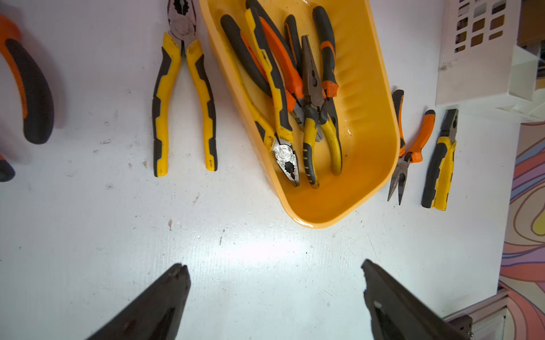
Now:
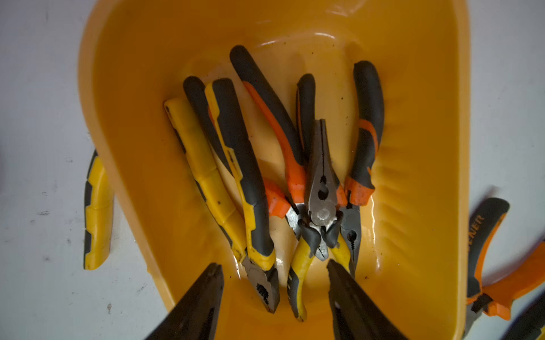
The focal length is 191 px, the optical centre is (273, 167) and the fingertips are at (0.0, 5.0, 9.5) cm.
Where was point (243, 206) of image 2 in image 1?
[273, 91]
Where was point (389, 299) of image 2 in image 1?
[362, 157]
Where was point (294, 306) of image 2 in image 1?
[311, 173]
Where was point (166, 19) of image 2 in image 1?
out of view
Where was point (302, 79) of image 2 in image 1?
[287, 18]
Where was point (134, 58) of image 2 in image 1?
out of view
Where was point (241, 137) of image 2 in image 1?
[267, 44]
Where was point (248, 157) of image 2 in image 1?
[272, 57]
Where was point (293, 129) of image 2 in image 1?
[289, 48]
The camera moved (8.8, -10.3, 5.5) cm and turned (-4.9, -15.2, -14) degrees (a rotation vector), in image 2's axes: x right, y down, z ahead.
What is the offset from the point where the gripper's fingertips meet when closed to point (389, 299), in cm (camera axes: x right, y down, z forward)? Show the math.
In image 1: (362, 157)
Lens distortion: small
With the camera's turn undone = (362, 157) rotated by (4.9, 15.2, 14) degrees = (436, 170)
Shift in y = 170 - 299 = -129 px
Pixels from centre = 170 - 167 = 3 px
Depth = (focal length · move down - pixels from centre · move ahead) / shift = (191 · (-10.3) - 3 · 5.5) / (-129) = (-1967.3 - 16.5) / (-129) = -1983.8 / (-129) = 15.4 cm
Right of the camera ≈ 9.4 cm
Down from the camera ≈ 10.0 cm
Offset = (right, down, depth) - fingertips = (9.4, 10.0, 15.4) - (0.0, 5.0, 9.5) = (9.4, 5.0, 5.9) cm
Between the fingers? no
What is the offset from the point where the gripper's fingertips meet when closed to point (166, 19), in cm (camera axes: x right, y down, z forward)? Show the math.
In image 1: out of view, so can't triangulate
Depth ≈ 8.8 cm
Right of the camera ≈ -5.0 cm
Down from the camera ≈ -6.4 cm
Offset = (right, down, depth) - fingertips = (-5.0, -6.4, 8.8) - (0.0, 5.0, 9.5) = (-5.0, -11.4, -0.7) cm
Between the fingers? no
